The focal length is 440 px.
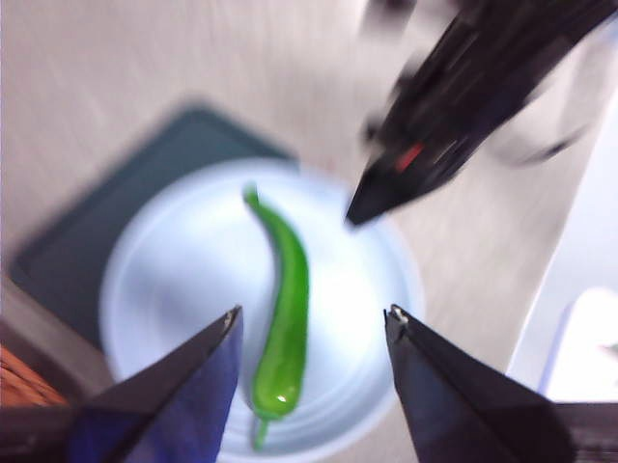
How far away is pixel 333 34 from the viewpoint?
0.61m

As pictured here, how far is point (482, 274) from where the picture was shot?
0.45 metres

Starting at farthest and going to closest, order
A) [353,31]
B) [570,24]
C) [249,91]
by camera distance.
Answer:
[353,31], [249,91], [570,24]

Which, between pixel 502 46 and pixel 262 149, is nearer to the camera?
pixel 502 46

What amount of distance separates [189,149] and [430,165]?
1.029 ft

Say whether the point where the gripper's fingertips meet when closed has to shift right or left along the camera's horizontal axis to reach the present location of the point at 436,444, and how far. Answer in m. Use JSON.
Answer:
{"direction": "right", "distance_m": 0.026}

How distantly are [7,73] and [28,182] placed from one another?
0.17 m

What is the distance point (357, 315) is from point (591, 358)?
22.5 cm

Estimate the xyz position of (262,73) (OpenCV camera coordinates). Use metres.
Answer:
(-0.069, -0.201, 0.558)

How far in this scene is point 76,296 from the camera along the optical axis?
0.39 m

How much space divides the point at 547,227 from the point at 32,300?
51.5 centimetres

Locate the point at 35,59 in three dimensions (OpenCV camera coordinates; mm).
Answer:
(-339, -209, 530)

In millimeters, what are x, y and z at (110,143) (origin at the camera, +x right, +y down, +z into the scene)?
(-225, -97, 481)

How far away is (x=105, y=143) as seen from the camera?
481mm

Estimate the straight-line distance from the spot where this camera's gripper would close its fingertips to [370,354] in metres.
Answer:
0.27

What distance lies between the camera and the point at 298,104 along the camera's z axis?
1.768 feet

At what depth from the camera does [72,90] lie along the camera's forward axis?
51.3 cm

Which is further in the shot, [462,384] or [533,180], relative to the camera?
[533,180]

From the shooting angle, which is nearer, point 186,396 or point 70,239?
point 186,396

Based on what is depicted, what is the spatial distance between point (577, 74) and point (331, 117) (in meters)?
0.36

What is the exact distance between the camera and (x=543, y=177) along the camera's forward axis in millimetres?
518

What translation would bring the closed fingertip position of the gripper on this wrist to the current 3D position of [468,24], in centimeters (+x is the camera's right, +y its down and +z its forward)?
(7.7, -13.2, 9.0)

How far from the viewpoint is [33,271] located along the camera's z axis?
39.6 cm

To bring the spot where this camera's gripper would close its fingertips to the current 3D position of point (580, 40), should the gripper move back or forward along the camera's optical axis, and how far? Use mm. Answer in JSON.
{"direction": "forward", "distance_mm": 73}

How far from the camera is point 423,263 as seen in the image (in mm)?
445

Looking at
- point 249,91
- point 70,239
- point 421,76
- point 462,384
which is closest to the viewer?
point 462,384

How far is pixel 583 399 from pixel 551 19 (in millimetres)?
341
